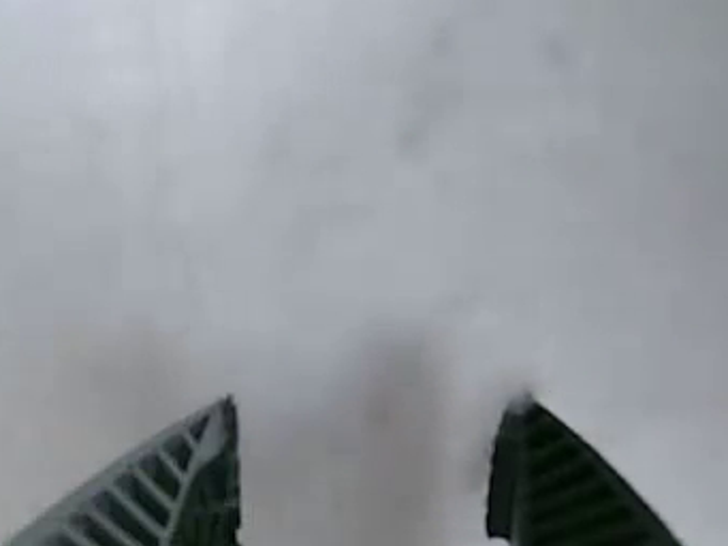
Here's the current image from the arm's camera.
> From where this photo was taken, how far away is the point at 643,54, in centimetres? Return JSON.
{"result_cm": 14.5}
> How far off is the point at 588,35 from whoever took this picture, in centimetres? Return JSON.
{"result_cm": 14.8}
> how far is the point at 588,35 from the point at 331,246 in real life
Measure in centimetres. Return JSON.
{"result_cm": 5.0}
